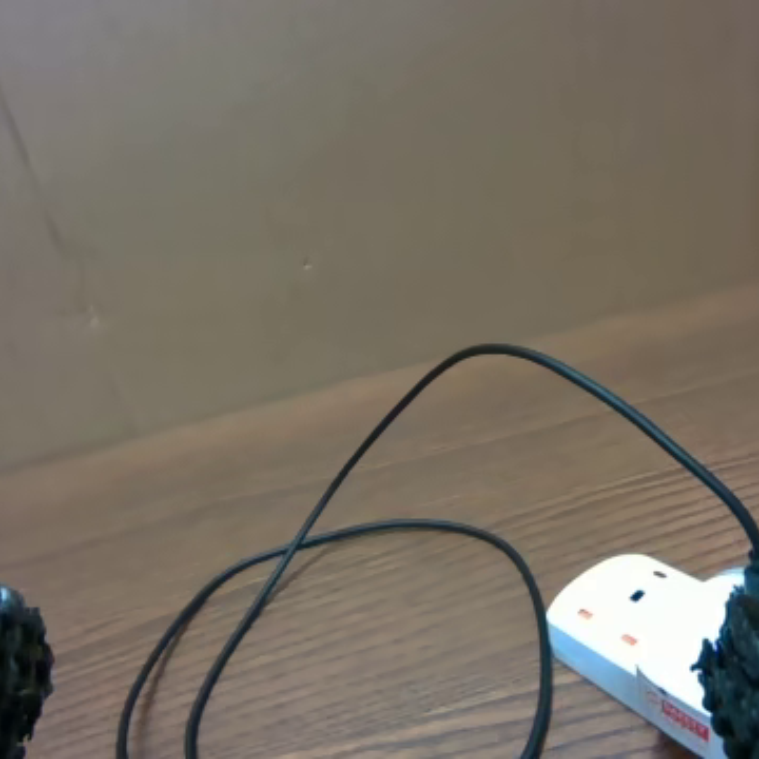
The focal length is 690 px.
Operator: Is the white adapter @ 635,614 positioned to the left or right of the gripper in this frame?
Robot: right
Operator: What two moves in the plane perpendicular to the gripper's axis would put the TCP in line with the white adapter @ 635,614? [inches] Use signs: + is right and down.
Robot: 4.1, 5.6
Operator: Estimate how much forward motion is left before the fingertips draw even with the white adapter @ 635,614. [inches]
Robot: 6.0
